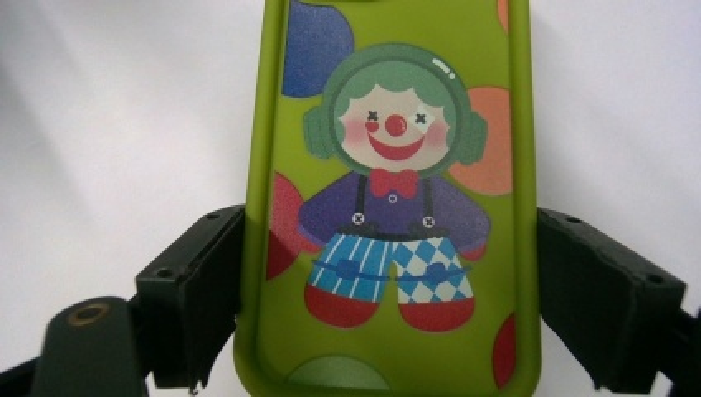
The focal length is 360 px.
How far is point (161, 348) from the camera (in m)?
0.061
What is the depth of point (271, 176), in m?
0.084
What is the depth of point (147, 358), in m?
0.062
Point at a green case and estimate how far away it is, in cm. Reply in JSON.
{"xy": [391, 270], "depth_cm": 8.0}
